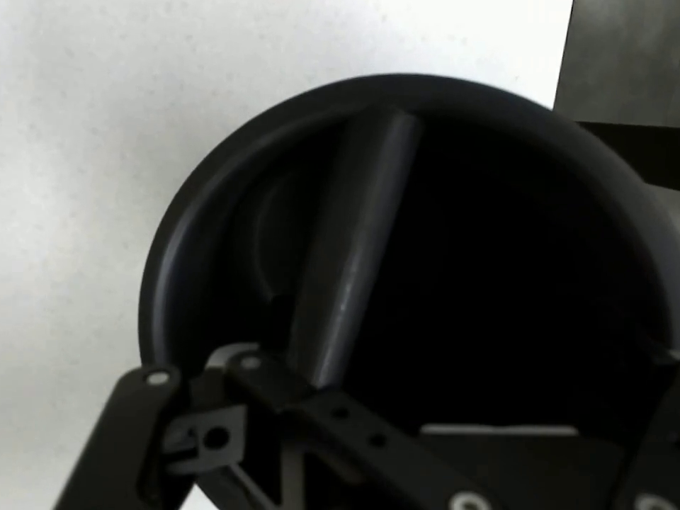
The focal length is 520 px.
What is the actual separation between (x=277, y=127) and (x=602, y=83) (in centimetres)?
126.6

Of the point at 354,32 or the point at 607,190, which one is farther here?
the point at 354,32

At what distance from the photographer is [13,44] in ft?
0.91

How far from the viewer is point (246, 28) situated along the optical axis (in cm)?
28.1

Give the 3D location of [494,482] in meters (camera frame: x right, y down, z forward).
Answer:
(0.025, 0.036, 0.083)

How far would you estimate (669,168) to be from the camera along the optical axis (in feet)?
2.25

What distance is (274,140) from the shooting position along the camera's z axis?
0.16m

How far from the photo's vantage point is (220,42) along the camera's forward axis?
0.28 m

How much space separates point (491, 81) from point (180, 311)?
21.7 centimetres

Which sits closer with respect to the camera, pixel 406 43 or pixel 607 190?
pixel 607 190

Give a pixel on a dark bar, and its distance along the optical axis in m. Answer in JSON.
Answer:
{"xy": [355, 248], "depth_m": 0.160}

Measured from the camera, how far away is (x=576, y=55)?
117.6cm

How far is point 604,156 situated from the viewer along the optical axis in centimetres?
14.2

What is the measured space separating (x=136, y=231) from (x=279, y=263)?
0.09 metres

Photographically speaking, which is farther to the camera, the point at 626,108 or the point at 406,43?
the point at 626,108

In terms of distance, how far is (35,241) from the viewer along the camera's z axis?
1.000 ft

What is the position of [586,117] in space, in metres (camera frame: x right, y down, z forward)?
(0.577, -0.322, 1.217)
